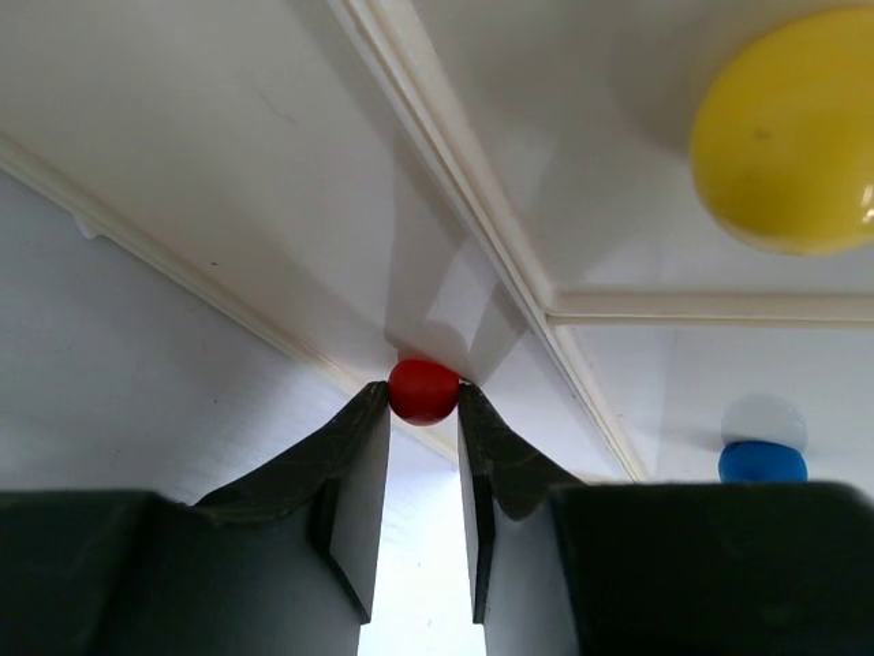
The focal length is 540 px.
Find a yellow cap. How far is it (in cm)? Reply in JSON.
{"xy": [784, 126], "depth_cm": 4.0}
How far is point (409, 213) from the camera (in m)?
0.075
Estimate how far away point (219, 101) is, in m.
0.062
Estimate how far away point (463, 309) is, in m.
0.099
